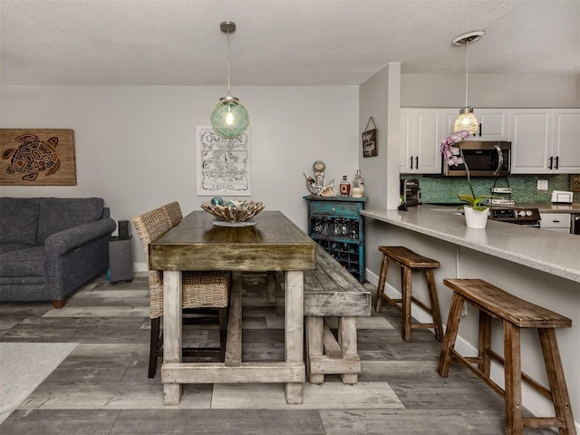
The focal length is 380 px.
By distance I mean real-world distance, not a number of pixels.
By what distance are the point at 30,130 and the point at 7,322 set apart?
8.37 ft

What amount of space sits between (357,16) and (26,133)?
4.15 meters

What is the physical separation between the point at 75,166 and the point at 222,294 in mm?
3510

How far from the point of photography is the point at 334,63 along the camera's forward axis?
376 centimetres

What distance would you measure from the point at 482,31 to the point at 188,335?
128 inches

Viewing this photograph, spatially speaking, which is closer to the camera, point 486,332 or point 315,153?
point 486,332

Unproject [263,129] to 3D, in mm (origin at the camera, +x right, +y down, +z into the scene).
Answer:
(-334, -1103, 4719)

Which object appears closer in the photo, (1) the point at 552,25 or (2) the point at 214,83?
(1) the point at 552,25

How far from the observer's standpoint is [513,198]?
4566 mm

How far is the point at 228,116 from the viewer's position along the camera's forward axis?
2885 mm

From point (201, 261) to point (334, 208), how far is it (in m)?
2.56

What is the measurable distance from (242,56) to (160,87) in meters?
1.57

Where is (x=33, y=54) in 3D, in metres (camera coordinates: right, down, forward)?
(-2.32, -1.47, 3.43)

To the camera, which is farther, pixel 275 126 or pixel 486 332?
pixel 275 126

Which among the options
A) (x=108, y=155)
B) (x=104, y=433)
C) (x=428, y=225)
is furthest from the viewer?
(x=108, y=155)

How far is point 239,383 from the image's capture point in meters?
2.09

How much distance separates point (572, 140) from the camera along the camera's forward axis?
4234mm

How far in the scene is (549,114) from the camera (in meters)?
4.23

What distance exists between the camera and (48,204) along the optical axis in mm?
4336

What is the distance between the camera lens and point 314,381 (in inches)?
84.5

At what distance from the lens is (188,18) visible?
8.86 ft

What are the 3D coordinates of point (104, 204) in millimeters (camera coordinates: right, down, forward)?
(-2316, -164, 4723)

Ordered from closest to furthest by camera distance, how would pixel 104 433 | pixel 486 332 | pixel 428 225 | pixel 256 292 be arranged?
pixel 104 433 → pixel 486 332 → pixel 428 225 → pixel 256 292
